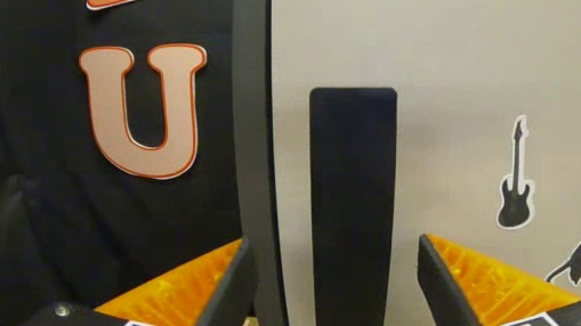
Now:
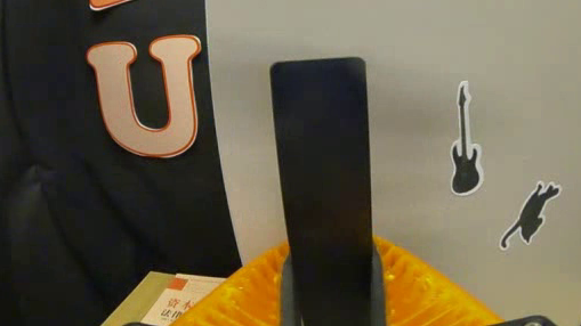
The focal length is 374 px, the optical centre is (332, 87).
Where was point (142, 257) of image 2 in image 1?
[127, 279]
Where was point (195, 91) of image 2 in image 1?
[197, 109]
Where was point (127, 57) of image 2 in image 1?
[123, 64]
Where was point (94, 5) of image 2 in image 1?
[91, 4]
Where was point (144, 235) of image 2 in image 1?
[133, 259]
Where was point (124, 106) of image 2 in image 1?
[117, 119]
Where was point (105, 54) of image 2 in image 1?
[100, 59]
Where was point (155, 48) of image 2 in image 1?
[155, 56]
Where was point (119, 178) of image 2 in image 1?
[107, 196]
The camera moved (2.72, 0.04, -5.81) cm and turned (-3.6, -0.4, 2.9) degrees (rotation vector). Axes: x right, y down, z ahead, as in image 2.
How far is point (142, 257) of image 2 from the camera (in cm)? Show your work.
In image 1: (127, 279)
Lens distortion: too large to triangulate
Depth ≈ 83.5 cm
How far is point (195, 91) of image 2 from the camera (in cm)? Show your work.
In image 1: (197, 109)
Lens distortion: too large to triangulate
Depth ≈ 76.5 cm
